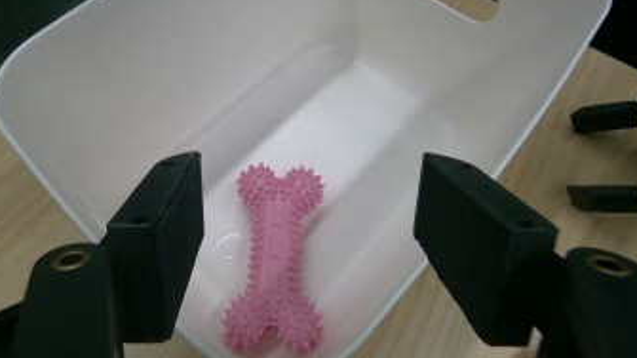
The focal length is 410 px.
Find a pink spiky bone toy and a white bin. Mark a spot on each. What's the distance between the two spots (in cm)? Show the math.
Pink spiky bone toy: at (276, 254), depth ≈ 25.2 cm
White bin: at (57, 54), depth ≈ 19.0 cm
Offset in the image plane ≈ 14.7 cm
Depth offset = 25.2 - 19.0 = 6.2 cm
Total distance = √(offset in the image plane² + depth offset²) = √(14.7² + 6.2²) = 16.0 cm
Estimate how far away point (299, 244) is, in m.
0.26
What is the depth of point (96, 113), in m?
0.23
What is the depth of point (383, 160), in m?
0.31
